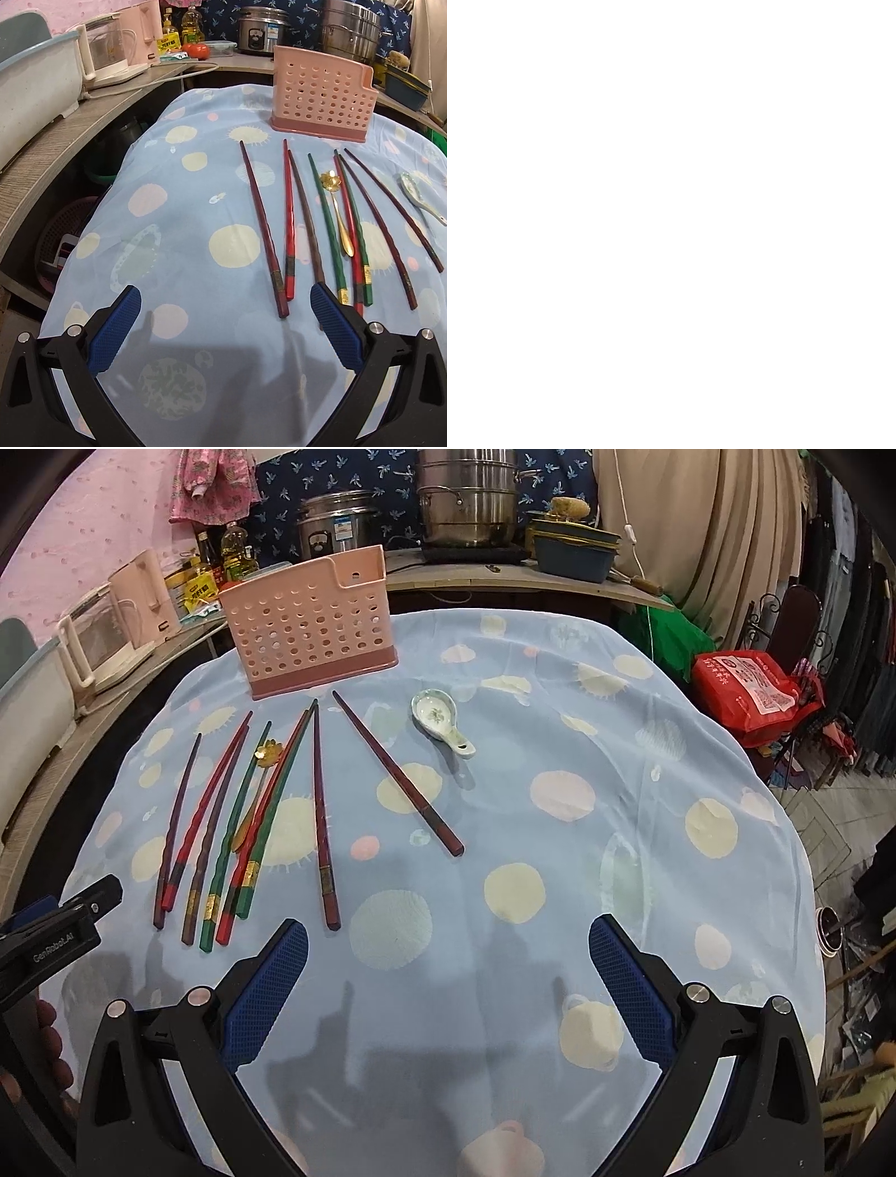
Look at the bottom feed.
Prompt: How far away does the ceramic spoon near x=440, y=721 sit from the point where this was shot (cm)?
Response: 28.9 centimeters.

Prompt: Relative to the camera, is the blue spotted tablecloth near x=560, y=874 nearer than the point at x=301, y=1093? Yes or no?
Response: No.

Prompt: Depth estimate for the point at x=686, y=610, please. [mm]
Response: 898 millimeters.

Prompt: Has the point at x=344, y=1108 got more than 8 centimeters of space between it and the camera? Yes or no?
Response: Yes.

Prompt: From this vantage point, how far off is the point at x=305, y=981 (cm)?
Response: 16.2 centimeters.

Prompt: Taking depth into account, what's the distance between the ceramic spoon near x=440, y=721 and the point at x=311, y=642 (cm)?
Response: 18.4 centimeters.

